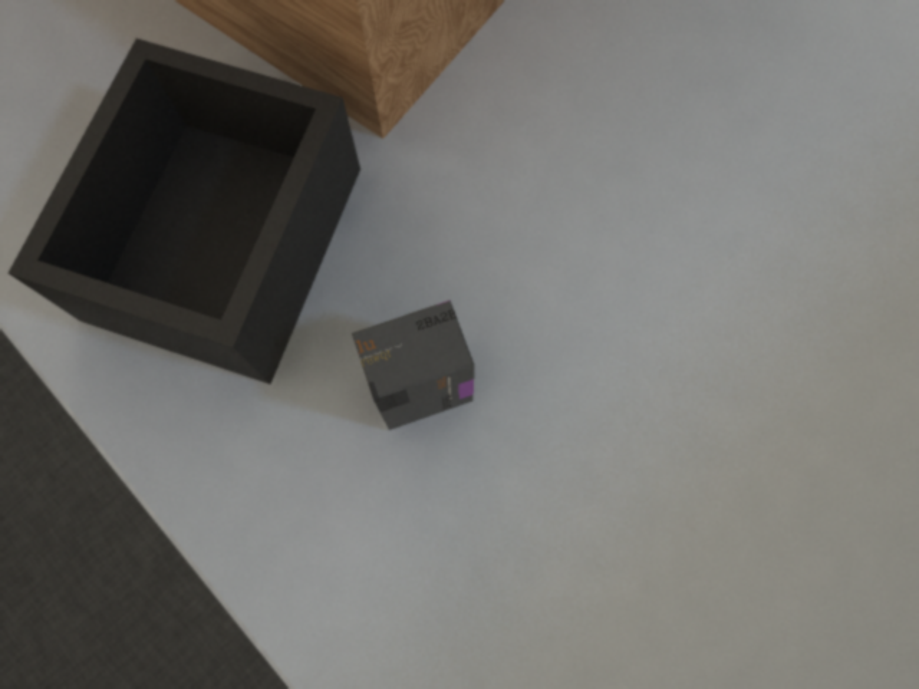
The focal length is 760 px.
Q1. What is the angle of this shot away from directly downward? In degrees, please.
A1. 17°.

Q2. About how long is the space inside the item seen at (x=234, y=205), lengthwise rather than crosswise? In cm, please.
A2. 8 cm.

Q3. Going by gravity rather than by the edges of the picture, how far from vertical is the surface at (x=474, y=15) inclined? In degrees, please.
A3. 0°.

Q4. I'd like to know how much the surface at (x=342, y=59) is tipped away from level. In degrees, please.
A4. 90°.

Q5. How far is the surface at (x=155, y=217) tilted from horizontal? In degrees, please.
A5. 0°.

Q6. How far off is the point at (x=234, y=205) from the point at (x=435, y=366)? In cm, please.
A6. 12 cm.

